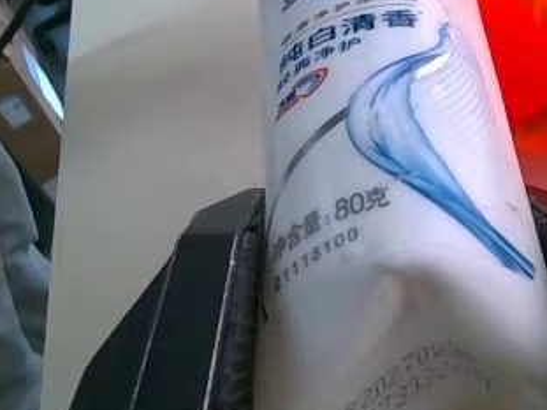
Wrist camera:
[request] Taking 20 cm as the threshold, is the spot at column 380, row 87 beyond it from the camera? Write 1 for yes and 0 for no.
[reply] 0
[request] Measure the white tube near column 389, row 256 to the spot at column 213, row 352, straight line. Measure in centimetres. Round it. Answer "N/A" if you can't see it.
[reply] 2 cm
